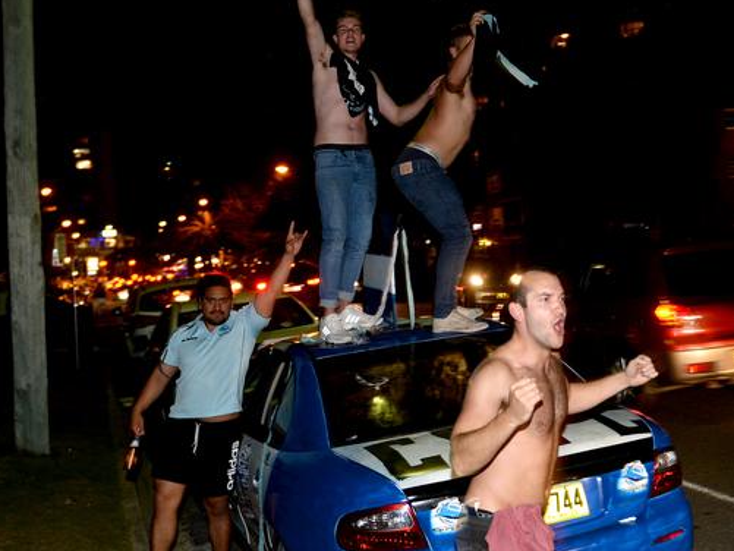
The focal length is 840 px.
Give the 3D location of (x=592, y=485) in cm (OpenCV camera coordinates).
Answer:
(95, 89, 354)

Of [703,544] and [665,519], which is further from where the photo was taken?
[703,544]

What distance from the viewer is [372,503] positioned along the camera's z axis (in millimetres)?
3391

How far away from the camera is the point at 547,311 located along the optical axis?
2991mm

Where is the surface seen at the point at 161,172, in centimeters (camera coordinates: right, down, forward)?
(-1792, -903, 7380)

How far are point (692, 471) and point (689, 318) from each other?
88.1 inches

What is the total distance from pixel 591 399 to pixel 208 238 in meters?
48.7

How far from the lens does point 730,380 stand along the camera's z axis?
8.63 m

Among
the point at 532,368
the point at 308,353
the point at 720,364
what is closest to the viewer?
the point at 532,368

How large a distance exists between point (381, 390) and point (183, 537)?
3.14 metres

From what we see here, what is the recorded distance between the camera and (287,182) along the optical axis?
144 feet

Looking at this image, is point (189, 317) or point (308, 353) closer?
point (308, 353)

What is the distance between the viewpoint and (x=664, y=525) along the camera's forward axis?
145 inches

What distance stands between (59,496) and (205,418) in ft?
10.4

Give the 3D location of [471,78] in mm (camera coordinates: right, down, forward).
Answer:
(645, -1222, 5216)

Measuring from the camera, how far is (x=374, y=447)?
148 inches

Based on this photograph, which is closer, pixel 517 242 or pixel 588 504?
pixel 588 504

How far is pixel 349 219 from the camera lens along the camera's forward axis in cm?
553

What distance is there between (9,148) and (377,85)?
17.8 ft

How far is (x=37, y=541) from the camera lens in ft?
20.7

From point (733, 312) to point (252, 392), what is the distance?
539 cm

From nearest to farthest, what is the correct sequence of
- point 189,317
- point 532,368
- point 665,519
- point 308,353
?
point 532,368, point 665,519, point 308,353, point 189,317

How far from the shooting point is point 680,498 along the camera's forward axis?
3.79 m
